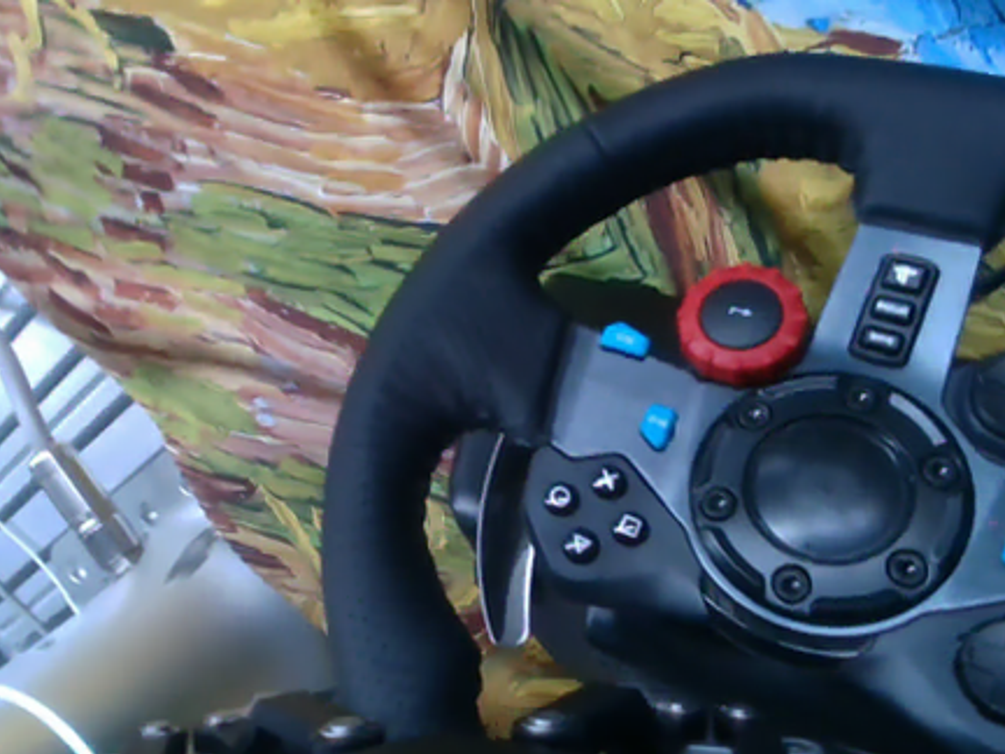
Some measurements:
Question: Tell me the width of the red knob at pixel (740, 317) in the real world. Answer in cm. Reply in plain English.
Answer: Maybe 3.4 cm.

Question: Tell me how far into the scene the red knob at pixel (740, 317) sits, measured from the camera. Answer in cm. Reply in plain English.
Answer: Depth: 28.9 cm.

